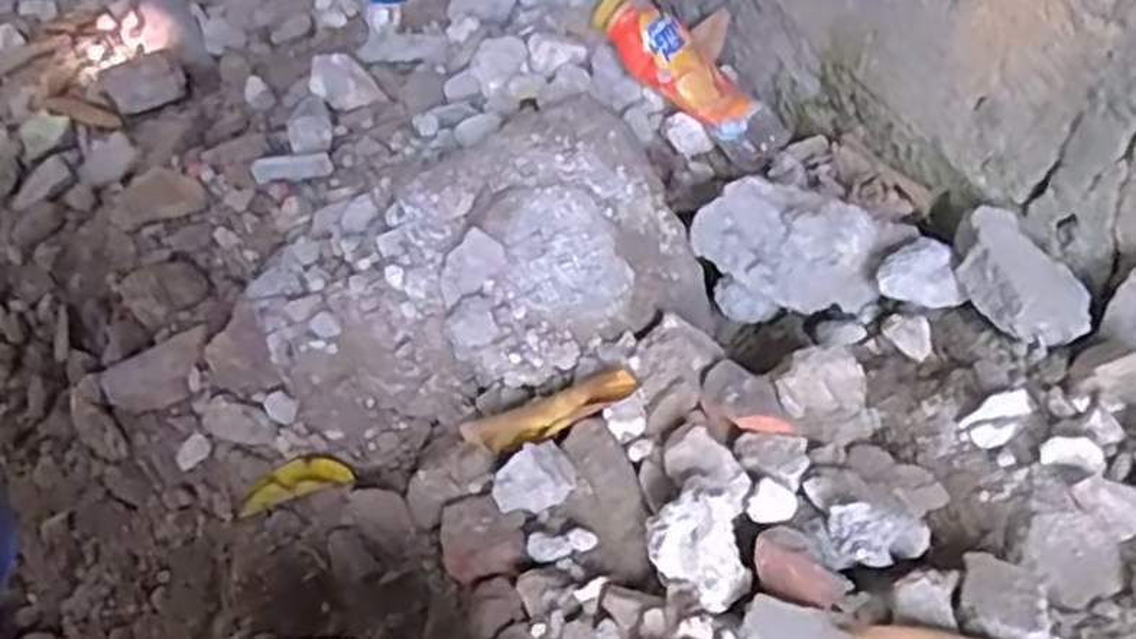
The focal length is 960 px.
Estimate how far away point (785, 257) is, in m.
0.67
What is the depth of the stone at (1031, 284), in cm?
65.2
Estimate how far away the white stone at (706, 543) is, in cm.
52.8
